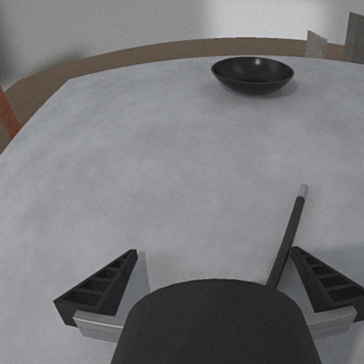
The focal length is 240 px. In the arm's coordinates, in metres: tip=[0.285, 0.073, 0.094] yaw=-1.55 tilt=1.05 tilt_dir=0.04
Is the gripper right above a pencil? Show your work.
Pencil: at (287, 238)
Where the gripper would land if it went straight down: (214, 258)
Error right in the picture ≈ 0.049 m
Error up in the picture ≈ 0.008 m
Picture right, in the arm's axes = (cos(yaw), sin(yaw)) = (cos(-1.55), sin(-1.55)) = (0.021, -1.000)
Picture up, in the arm's axes = (-sin(yaw), cos(yaw)) = (1.000, 0.021)
Move = error right × picture right + error up × picture up = 0.049 × (0.021, -1.000) + 0.008 × (1.000, 0.021) = (0.009, -0.049) m
Goal = tip + move = (0.285, 0.073) + (0.009, -0.049) = (0.294, 0.024) m
Distance to move = √(0.009² + (-0.049)²) = 0.050 m
Lined up (within 0.02 m)? 0.050 ≥ 0.02, so no
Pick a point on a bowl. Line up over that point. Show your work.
Bowl: at (251, 74)
Where the gripper would land if it went straight down: (214, 258)
Error right in the picture ≈ 0.064 m
Error up in the picture ≈ 0.289 m
Picture right, in the arm's axes = (cos(yaw), sin(yaw)) = (cos(-1.55), sin(-1.55)) = (0.021, -1.000)
Picture up, in the arm's axes = (-sin(yaw), cos(yaw)) = (1.000, 0.021)
Move = error right × picture right + error up × picture up = 0.064 × (0.021, -1.000) + 0.289 × (1.000, 0.021) = (0.290, -0.058) m
Goal = tip + move = (0.285, 0.073) + (0.290, -0.058) = (0.575, 0.015) m
Distance to move = √(0.290² + (-0.058)²) = 0.296 m
Lined up before the move (within 0.02 m)? 0.296 ≥ 0.02, so no
